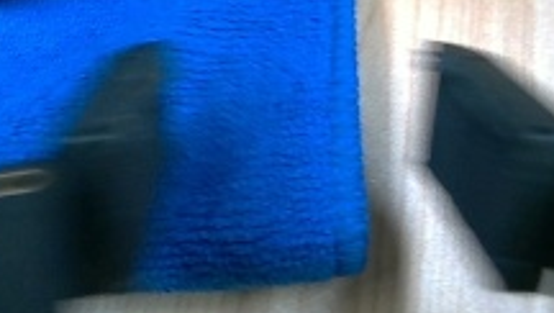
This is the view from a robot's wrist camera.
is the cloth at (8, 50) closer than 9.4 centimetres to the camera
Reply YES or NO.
NO.

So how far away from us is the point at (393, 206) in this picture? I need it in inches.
4.7 inches.

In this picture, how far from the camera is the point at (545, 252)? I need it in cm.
8.1 centimetres.

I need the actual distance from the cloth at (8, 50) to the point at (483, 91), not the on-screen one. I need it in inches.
4.1 inches.

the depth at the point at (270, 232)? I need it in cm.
10.2 centimetres.

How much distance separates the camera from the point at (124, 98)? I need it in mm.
82 millimetres.

